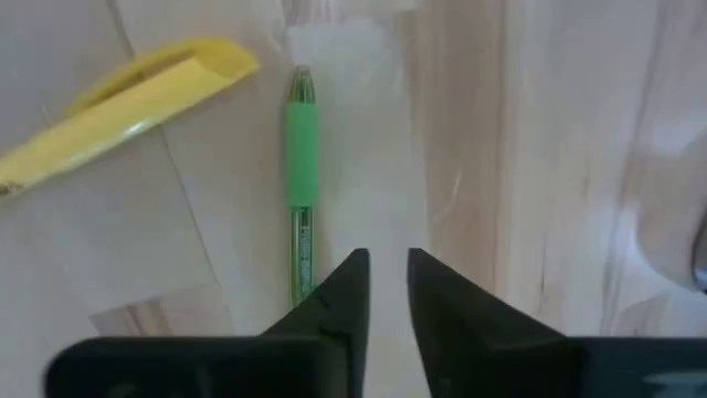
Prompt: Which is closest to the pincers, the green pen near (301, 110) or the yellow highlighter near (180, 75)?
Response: The green pen.

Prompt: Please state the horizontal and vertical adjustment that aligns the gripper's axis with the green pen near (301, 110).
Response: Left: 0.028 m, up: 0.042 m.

